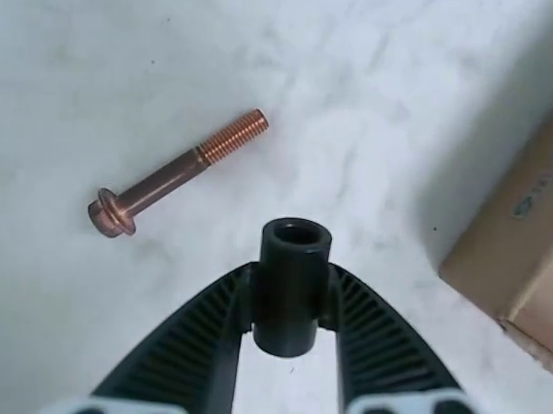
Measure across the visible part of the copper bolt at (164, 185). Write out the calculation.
Physical size ~ 6.3 cm
Endpoints: (93, 223), (245, 144)
Size in the image = sqrt((245 - 93)**2 + (223 - 144)**2) = 171 px
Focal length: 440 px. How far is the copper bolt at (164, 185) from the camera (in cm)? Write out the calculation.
Distance = focal length * physical size / size in the image = 440 * 6.3 / 171 = 16.2 cm
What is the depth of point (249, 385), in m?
0.18
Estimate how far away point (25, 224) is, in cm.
17.1
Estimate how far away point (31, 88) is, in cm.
16.5
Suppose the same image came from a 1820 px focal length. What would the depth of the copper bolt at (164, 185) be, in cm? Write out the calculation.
Distance = focal length * physical size / size in the image = 1820 * 6.3 / 171 = 67.1 cm
